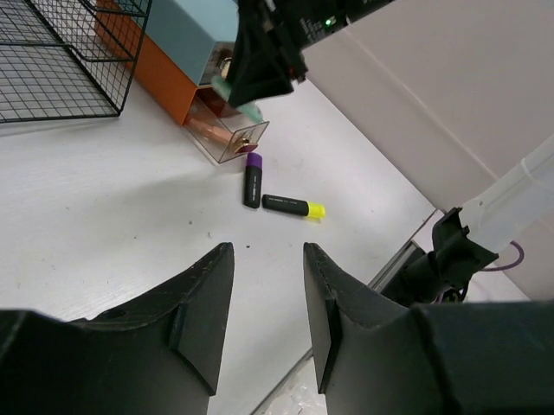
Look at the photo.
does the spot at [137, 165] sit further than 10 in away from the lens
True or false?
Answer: True
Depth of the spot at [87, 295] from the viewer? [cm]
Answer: It's roughly 31.1 cm from the lens.
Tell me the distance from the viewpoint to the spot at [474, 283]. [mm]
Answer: Estimated at 665 mm.
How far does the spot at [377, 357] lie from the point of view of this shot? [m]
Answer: Estimated at 0.048 m.
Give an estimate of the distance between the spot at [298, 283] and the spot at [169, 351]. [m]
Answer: Roughly 0.388 m in a straight line.
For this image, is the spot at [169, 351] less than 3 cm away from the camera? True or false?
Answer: False
